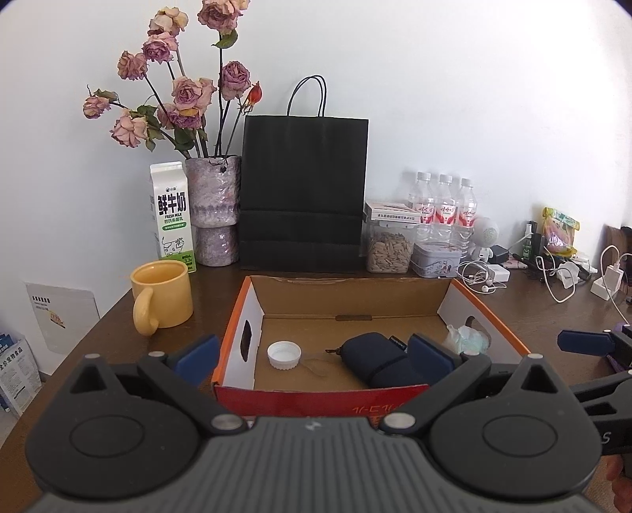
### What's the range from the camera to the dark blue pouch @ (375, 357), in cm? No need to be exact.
about 32 cm

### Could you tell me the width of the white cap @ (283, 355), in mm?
about 41 mm

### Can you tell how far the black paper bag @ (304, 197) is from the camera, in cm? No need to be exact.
about 59 cm

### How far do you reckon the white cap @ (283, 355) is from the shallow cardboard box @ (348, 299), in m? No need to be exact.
about 0.15 m

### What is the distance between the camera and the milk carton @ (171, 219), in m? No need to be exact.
about 0.53 m

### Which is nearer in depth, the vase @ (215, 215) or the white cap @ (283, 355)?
the white cap

